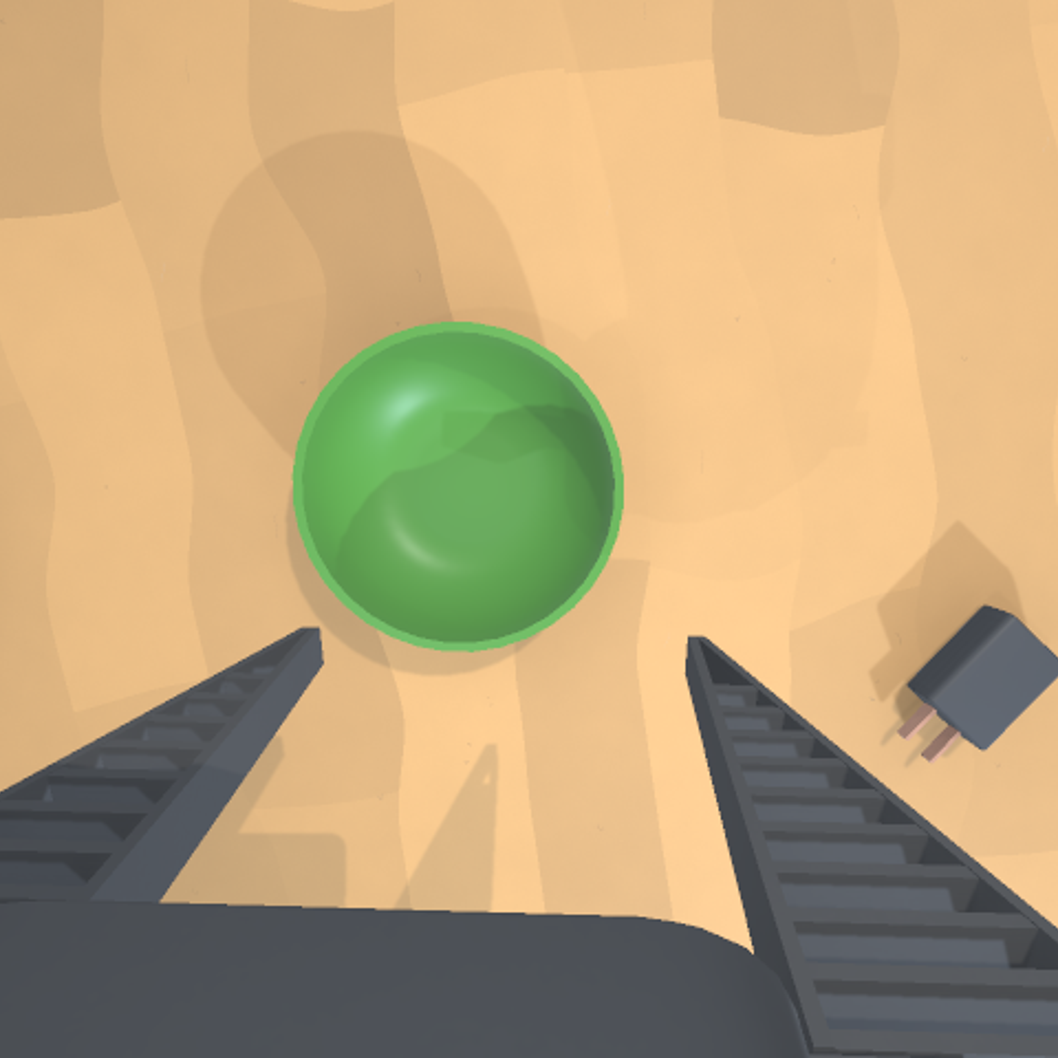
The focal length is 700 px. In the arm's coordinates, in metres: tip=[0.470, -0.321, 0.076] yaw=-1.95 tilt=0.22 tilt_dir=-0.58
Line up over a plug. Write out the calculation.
Plug: pixel (981, 682)
Where the gripper would land: (526, 557)
Offset right in the image: about 0.160 m
Offset up in the image: about -0.039 m
Image right, in the arm's axes = (cos(yaw), sin(yaw)) = (cos(-1.95), sin(-1.95)) = (-0.370, -0.929)
Image up, in the arm's axes = (-sin(yaw), cos(yaw)) = (0.929, -0.370)
Move = offset right * image right + offset up * image up = 0.160 * (-0.370, -0.929) + (-0.039) * (0.929, -0.370) = (-0.095, -0.134) m
Target = tip + move = (0.470, -0.321) + (-0.095, -0.134) = (0.375, -0.455) m
Length of the move = sqrt((-0.095)^2 + (-0.134)^2) = 0.164 m
Lined up before moving (within 0.02 m)? 0.164 >= 0.02, so no
